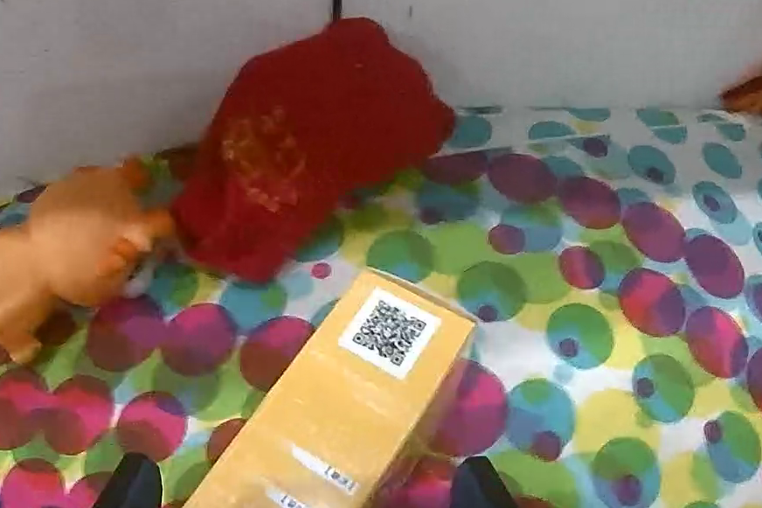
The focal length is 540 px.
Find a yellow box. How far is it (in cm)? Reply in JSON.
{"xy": [361, 398], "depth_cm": 10.7}
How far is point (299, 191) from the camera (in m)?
0.162
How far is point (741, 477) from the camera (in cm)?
12.5
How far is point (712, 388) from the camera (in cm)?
14.1
